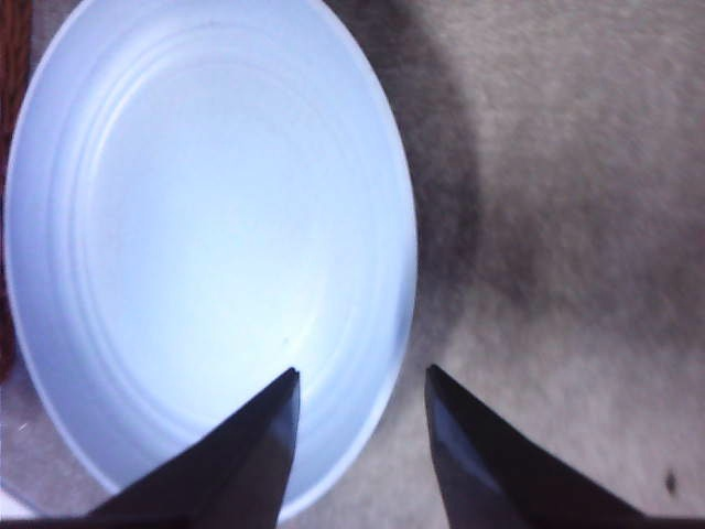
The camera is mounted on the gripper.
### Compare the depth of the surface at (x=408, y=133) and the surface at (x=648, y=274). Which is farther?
surface at (x=408, y=133)

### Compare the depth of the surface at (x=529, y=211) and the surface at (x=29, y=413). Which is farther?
surface at (x=29, y=413)

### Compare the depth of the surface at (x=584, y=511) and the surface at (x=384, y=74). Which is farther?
surface at (x=384, y=74)

